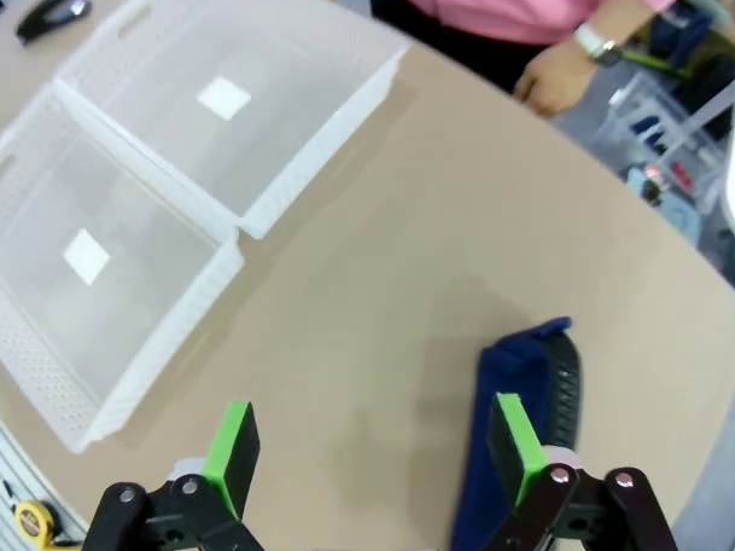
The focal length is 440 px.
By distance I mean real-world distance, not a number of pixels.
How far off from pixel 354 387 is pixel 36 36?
0.645 meters

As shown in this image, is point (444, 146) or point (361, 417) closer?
point (361, 417)

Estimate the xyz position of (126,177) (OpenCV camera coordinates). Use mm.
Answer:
(-239, -99, 384)

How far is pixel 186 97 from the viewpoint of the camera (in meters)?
0.407

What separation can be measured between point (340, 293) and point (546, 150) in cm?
24.9

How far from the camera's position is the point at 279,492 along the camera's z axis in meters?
0.329

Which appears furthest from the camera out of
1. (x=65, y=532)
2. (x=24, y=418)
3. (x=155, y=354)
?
(x=65, y=532)

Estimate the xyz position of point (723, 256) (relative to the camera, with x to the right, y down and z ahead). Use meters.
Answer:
(1.379, -0.080, 1.302)

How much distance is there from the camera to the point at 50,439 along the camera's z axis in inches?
12.90

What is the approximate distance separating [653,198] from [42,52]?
4.085 feet

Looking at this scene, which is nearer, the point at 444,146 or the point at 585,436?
the point at 585,436

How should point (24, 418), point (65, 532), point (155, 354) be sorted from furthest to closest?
point (65, 532) → point (24, 418) → point (155, 354)

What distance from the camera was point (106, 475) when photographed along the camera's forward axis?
0.324 meters

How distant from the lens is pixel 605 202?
1.296 feet

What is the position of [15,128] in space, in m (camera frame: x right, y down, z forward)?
(-0.353, -0.149, 0.320)

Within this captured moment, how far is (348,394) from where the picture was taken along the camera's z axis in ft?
1.145

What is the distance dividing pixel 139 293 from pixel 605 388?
1.420 ft

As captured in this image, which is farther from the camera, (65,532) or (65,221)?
(65,532)

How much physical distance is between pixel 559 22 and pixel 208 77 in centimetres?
42.0

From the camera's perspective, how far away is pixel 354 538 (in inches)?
12.65

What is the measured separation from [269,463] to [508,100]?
0.415 metres

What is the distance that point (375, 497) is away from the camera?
33.0 cm

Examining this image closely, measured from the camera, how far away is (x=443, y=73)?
422mm
